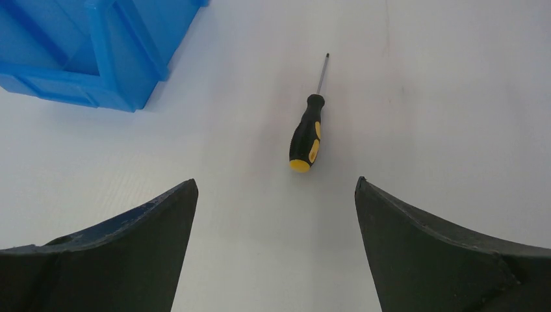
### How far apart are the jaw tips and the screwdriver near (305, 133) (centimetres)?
11.1 centimetres

